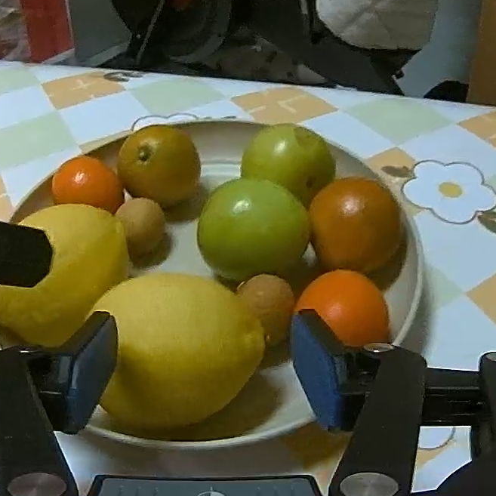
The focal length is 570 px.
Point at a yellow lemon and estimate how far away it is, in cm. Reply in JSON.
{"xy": [85, 236], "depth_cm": 22.2}
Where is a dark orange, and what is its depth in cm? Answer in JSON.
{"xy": [81, 182], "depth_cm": 26.8}
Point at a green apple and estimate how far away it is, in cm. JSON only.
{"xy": [253, 226], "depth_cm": 22.6}
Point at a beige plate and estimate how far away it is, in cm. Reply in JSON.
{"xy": [274, 407], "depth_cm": 20.3}
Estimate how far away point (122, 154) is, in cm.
28.5
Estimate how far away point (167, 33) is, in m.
1.329
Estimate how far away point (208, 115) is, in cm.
37.9
